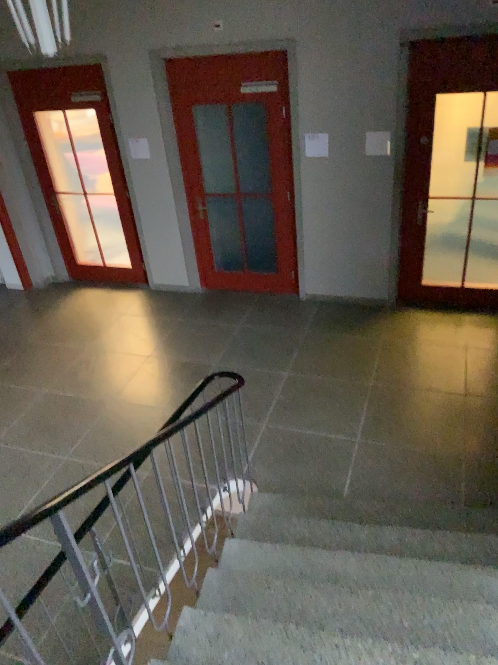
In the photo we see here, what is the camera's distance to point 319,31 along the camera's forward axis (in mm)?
4551

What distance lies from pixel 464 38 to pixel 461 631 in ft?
13.2

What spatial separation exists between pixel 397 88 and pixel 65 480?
4036mm

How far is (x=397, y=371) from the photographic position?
4754 millimetres

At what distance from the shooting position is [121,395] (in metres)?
4.80

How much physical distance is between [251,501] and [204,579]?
86 centimetres

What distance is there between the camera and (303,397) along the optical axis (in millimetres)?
4559

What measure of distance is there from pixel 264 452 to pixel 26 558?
1696 millimetres

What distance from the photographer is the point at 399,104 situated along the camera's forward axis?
15.2 ft

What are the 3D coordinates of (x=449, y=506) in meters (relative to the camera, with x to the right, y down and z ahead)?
(1.22, 1.10, 3.36)

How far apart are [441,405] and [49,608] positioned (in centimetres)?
304

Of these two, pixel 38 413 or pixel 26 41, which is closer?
pixel 26 41

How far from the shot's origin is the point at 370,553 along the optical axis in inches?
109

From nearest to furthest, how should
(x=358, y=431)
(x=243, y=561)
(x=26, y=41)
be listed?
(x=243, y=561) → (x=26, y=41) → (x=358, y=431)

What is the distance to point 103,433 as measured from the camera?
435 cm

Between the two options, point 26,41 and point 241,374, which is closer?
point 26,41

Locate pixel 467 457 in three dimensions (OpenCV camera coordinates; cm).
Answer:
(151, 91, 380)

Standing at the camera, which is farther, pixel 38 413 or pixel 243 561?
pixel 38 413

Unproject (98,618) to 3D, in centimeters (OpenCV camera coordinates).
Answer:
(-52, 102, 192)

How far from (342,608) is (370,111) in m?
3.89

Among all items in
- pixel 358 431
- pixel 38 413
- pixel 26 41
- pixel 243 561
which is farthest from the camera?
pixel 38 413

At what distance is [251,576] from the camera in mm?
2615

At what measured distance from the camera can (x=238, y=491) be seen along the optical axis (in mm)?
2959
